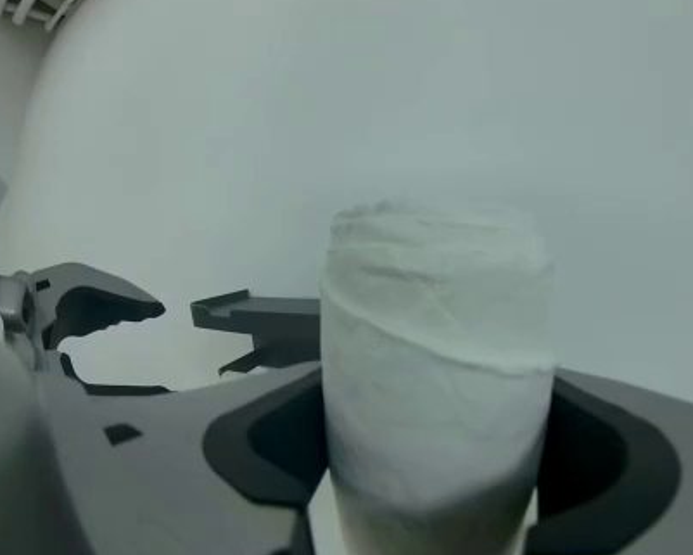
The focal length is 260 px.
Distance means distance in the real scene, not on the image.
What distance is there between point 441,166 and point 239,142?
0.266 meters

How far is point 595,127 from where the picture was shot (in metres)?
0.173

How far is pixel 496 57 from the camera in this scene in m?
0.202

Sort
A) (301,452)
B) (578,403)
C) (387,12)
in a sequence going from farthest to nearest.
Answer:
1. (387,12)
2. (301,452)
3. (578,403)

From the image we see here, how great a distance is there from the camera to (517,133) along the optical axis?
0.209m

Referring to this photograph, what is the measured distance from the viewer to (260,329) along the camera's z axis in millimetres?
221

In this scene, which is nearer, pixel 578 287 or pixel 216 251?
pixel 578 287

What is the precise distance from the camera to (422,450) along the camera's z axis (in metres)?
0.071

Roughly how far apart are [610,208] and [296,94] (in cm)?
40.5

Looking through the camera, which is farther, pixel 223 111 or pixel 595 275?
pixel 223 111

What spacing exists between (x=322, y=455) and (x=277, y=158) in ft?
1.001

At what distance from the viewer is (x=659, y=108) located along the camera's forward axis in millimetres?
128

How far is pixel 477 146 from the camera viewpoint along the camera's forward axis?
8.91 inches

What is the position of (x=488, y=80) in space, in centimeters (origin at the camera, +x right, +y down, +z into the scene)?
(14.7, -22.4, 21.2)

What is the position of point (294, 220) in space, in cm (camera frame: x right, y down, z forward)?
(-6.0, -6.3, 30.2)

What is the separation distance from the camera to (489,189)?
22.4cm

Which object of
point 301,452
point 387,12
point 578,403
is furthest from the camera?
point 387,12

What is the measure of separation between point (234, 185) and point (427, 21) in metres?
0.325

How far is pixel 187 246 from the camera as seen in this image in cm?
36.4

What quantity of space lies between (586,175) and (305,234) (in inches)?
12.72

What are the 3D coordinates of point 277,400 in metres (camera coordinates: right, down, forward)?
(-0.022, 0.037, 0.081)

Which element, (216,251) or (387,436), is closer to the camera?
(387,436)

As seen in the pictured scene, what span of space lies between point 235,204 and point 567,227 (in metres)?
0.390
